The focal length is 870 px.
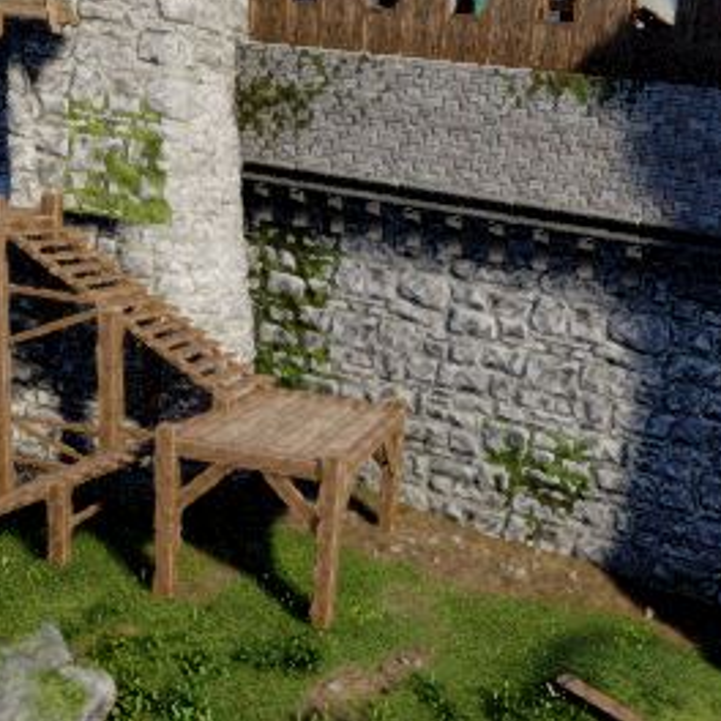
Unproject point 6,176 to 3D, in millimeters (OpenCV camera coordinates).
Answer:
(-9296, -4937, 27094)

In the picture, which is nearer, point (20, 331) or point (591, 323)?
point (591, 323)

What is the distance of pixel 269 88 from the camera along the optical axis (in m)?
20.6

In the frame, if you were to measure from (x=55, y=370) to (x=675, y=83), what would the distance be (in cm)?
1438

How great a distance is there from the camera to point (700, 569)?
17028 millimetres

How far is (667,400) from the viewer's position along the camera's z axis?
16940 millimetres

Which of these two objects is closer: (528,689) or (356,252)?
(528,689)

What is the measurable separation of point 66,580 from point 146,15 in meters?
11.0

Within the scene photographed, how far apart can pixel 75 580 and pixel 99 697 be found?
14.8 feet

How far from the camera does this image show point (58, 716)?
12822mm

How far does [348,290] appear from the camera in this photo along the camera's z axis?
2085 cm

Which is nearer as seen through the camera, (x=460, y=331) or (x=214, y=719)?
(x=214, y=719)

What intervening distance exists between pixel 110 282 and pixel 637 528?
40.7ft

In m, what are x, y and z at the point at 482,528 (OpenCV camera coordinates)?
(2.88, 3.91, 19.81)

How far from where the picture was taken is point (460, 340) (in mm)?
19412

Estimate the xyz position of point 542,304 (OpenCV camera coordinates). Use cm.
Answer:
(392, -116, 1820)

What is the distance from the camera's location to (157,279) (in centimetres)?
1990

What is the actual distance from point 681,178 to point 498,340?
5.24 metres

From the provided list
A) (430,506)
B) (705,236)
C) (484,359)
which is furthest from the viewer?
(430,506)

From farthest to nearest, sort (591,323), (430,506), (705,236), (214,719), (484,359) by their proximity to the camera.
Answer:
(430,506), (484,359), (591,323), (705,236), (214,719)

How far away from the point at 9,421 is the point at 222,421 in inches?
196

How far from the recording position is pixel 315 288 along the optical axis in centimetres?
2136

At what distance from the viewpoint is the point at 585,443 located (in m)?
18.1
